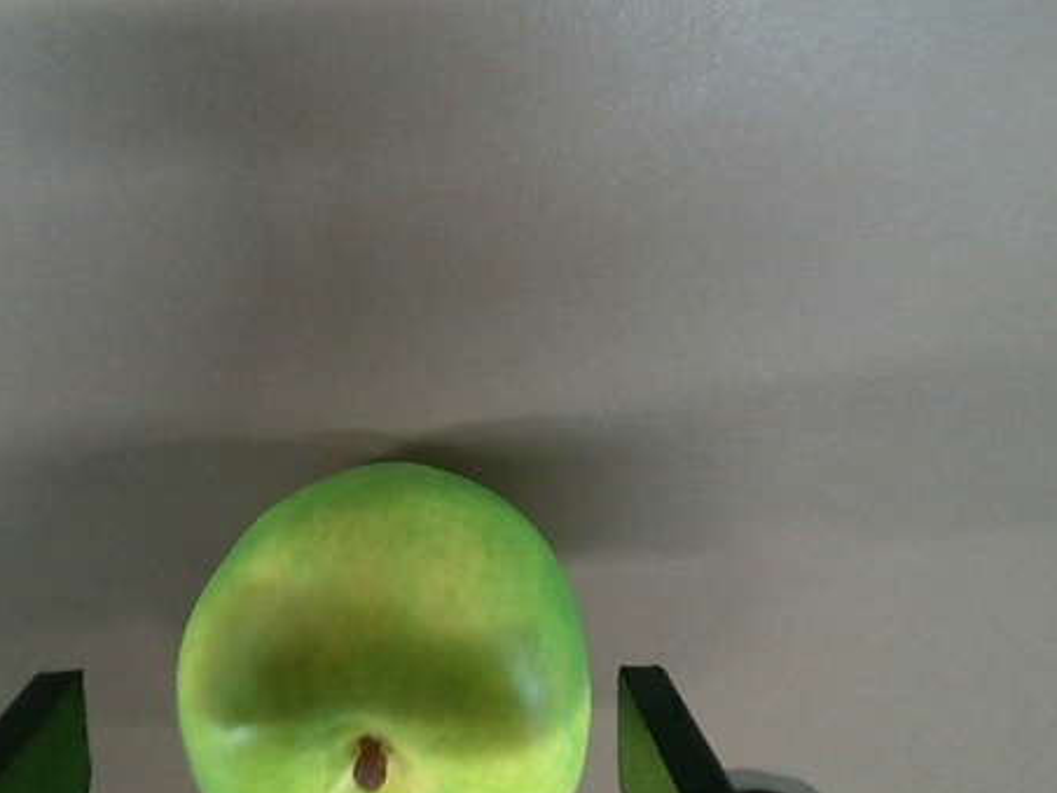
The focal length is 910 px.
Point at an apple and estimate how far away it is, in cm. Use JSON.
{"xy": [384, 656], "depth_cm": 15.5}
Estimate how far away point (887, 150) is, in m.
0.18
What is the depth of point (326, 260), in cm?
19.2
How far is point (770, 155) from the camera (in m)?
0.18
